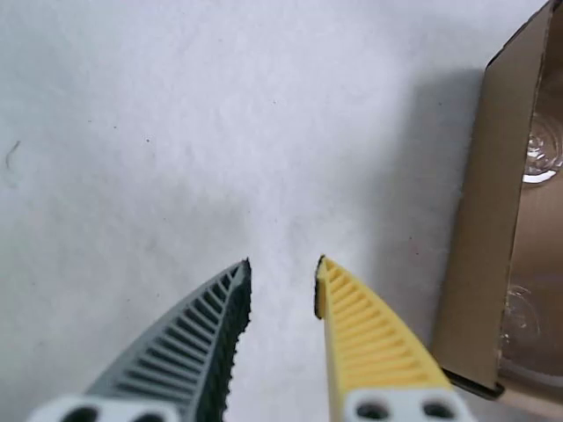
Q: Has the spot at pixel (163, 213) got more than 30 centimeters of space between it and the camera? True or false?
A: false
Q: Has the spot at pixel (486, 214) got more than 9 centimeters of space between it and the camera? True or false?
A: true
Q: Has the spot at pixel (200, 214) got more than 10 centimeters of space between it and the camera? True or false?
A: true
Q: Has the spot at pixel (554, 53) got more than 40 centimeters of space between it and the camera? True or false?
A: false
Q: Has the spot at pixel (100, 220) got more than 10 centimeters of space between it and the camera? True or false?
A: true
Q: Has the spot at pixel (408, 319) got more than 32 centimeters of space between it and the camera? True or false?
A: false
